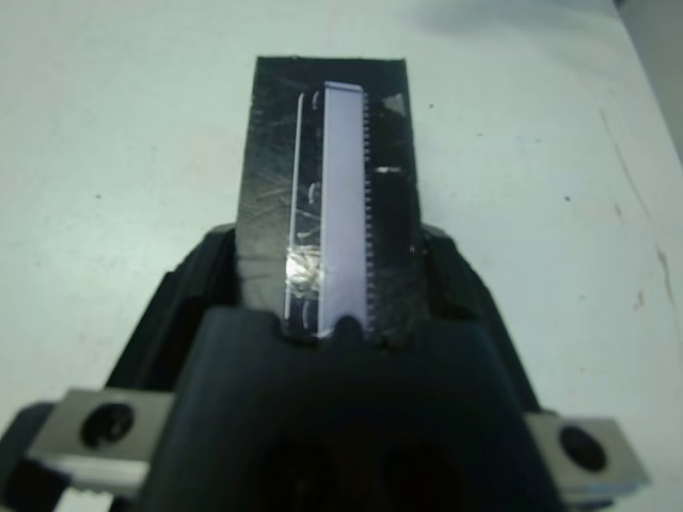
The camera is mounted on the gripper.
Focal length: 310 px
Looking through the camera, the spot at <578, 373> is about 13.9 centimetres away.
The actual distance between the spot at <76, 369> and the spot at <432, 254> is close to 13.1 centimetres.
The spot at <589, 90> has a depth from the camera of 21.2 centimetres.
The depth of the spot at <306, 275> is 8.6 centimetres.
